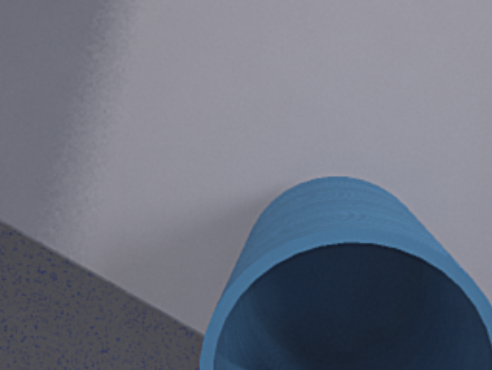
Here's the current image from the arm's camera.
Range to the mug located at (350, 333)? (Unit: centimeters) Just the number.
19.5
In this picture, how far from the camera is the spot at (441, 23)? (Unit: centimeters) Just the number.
17.9
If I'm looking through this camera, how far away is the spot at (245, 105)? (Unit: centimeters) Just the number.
19.1
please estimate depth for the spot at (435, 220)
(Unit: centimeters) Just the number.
18.9
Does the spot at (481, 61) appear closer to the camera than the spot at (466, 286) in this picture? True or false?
False
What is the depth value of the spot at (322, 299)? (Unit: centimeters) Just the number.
19.4
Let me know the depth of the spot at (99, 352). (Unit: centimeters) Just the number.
119.6
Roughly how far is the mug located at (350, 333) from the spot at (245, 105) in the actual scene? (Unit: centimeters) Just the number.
9.0
